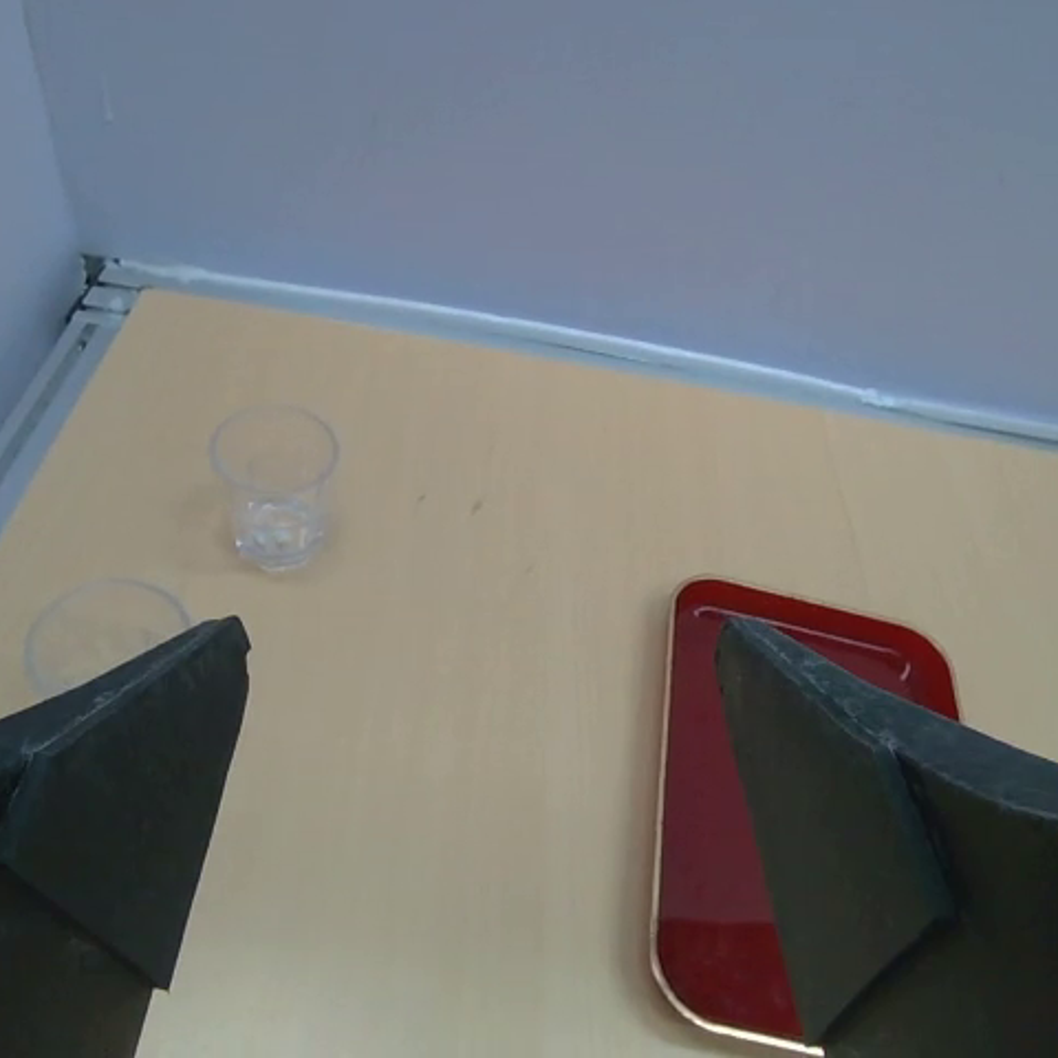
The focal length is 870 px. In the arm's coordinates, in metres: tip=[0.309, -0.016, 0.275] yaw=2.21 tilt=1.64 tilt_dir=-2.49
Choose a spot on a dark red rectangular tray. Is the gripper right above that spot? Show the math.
Dark red rectangular tray: at (717, 957)
Spot straight below the gripper: (384, 1032)
Error right in the picture: about 0.142 m
Error up in the picture: about 0.033 m
Picture right, in the arm's axes = (cos(yaw), sin(yaw)) = (cos(2.21), sin(2.21)) = (-0.597, 0.803)
Picture up, in the arm's axes = (-sin(yaw), cos(yaw)) = (-0.803, -0.597)
Move = error right * picture right + error up * picture up = 0.142 * (-0.597, 0.803) + 0.033 * (-0.803, -0.597) = (-0.111, 0.094) m
New position = tip + move = (0.309, -0.016) + (-0.111, 0.094) = (0.198, 0.078) m
Length of the move = sqrt((-0.111)^2 + 0.094^2) = 0.145 m
Lined up (within 0.02 m)? 0.145 >= 0.02, so no
